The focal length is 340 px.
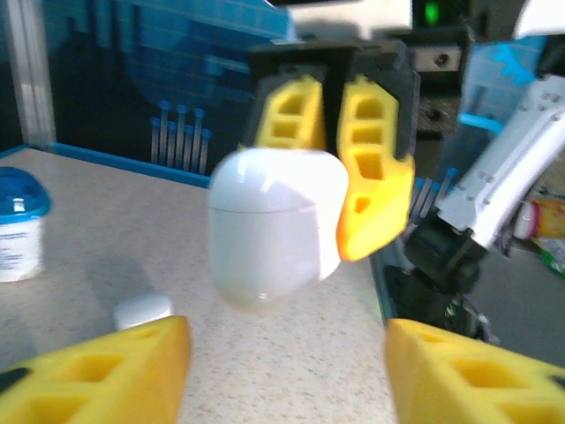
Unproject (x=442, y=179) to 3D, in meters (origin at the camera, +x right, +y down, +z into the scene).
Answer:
(0.335, -0.066, 0.716)

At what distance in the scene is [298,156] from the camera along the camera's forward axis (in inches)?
3.68

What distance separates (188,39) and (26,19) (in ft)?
0.99

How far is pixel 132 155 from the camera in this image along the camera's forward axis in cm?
76.5

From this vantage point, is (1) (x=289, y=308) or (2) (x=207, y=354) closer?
(2) (x=207, y=354)

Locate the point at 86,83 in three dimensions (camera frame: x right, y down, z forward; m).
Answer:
(-0.405, -0.264, 0.701)

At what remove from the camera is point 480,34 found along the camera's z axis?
0.22 m

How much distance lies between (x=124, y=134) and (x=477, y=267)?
0.71m

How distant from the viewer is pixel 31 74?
67.9 cm

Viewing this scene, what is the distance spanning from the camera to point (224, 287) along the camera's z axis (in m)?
0.09

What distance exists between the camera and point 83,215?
1.763 feet

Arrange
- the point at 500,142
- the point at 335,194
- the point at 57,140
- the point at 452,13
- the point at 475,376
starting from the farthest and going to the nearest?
the point at 57,140, the point at 500,142, the point at 452,13, the point at 335,194, the point at 475,376

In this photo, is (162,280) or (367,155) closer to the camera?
(367,155)

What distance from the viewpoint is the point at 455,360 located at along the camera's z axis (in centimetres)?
6.6

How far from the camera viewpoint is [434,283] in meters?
0.43

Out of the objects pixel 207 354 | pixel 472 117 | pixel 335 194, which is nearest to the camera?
pixel 335 194

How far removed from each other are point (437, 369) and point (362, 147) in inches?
2.93

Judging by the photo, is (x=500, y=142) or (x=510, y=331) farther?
(x=510, y=331)

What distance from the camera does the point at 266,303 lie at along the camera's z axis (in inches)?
3.47

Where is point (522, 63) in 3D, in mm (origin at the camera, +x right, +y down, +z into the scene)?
(429, -265, 608)

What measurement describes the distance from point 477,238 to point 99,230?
51.0cm

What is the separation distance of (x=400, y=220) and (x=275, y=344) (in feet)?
1.04

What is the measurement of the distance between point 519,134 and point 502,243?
1.167ft
